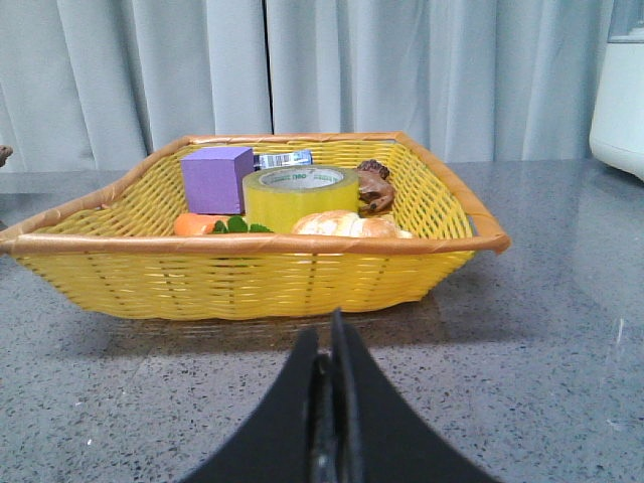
The croissant @ (336, 221) has a depth from the camera of 13.0 in.
Right now, the yellow basket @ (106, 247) is 7.4 in from the gripper tips.
The approach-axis offset between the TCP and the carrot is 11.4 in.
In the photo, the purple box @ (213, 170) is found to the left of the gripper.
